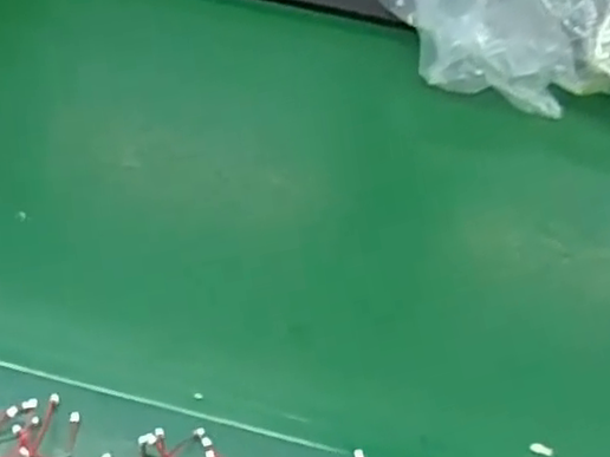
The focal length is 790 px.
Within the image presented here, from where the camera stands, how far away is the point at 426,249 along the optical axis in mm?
756

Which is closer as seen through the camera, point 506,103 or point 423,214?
point 506,103

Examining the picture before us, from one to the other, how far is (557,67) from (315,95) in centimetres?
19.6

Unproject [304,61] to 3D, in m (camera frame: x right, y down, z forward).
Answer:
(-0.002, -0.144, 0.702)

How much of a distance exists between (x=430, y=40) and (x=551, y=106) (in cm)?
10.6

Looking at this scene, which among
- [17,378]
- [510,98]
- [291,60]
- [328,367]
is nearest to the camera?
[17,378]

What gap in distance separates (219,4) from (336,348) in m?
0.341

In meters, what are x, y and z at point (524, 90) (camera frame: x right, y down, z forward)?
(0.166, -0.105, 0.641)

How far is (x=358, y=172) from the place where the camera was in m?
0.729

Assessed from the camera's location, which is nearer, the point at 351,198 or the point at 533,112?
the point at 533,112

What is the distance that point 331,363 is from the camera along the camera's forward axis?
787mm

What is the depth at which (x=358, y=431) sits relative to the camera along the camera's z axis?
0.800 meters

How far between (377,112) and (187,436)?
367mm

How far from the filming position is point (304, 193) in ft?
2.437

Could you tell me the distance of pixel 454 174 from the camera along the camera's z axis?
0.704 metres

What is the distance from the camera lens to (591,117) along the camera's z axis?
2.138ft

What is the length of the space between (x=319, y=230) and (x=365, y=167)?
76 mm

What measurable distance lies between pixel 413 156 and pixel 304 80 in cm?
11.5

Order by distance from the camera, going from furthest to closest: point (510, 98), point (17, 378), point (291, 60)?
point (291, 60) > point (510, 98) > point (17, 378)

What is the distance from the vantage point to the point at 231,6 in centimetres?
70.0

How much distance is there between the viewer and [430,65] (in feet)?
2.059

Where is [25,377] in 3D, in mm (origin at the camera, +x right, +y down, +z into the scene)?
(-161, 86, 438)

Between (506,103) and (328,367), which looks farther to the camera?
(328,367)
